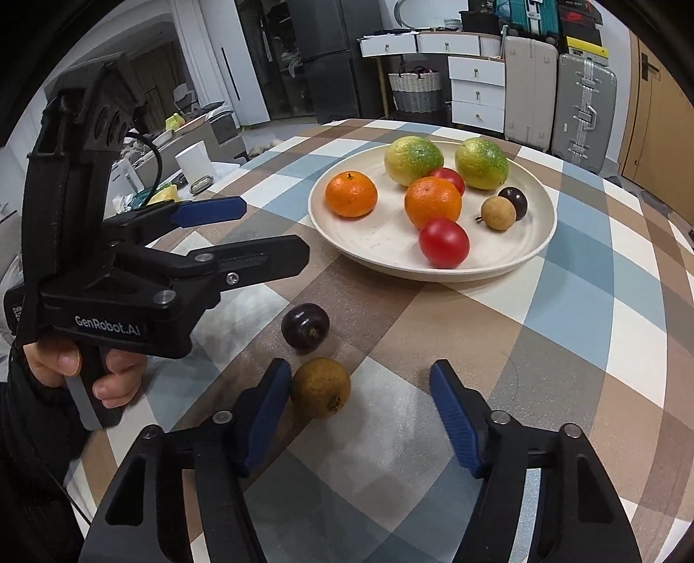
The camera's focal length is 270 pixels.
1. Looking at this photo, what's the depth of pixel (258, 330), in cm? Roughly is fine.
That's 17 centimeters.
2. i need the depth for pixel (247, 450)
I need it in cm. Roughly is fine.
Depth: 6 centimeters.
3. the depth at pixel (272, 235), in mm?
Its depth is about 242 millimeters.
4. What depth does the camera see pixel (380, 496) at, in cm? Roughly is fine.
Estimated at 10 centimeters.
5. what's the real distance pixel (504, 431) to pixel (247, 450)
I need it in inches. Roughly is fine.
Around 3 inches, point to point.
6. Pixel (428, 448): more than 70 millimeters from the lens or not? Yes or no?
Yes.
